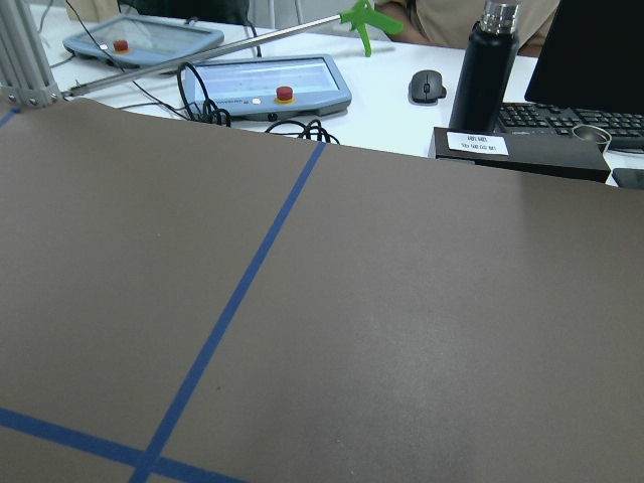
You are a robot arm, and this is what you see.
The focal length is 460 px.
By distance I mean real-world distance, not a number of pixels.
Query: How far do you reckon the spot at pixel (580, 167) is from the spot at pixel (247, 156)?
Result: about 38.5 centimeters
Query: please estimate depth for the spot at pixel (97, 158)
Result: about 48.3 centimeters
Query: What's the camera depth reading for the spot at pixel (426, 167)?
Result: about 49.7 centimeters
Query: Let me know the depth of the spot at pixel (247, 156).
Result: about 49.7 centimeters
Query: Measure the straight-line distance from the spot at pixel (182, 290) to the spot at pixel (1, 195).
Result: about 22.0 centimeters
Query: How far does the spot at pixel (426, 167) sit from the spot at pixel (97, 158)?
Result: about 34.6 centimeters
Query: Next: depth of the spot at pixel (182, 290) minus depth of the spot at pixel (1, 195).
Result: about -6.6 centimeters
